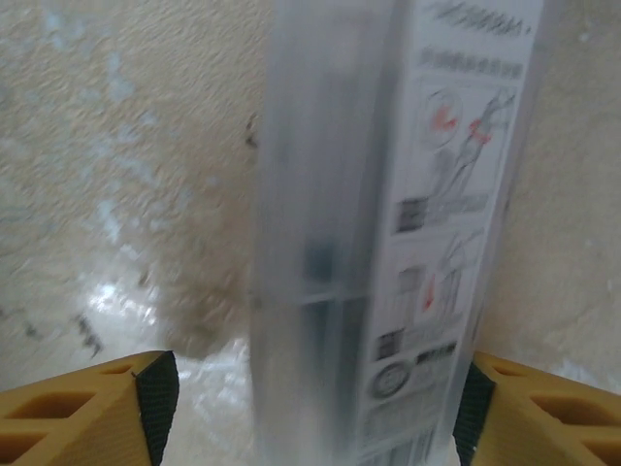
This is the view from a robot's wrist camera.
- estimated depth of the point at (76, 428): 5.9 centimeters
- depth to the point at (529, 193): 7.6 centimeters
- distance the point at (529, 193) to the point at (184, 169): 7.1 centimeters
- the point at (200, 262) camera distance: 8.7 centimeters
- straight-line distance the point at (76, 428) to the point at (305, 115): 6.5 centimeters
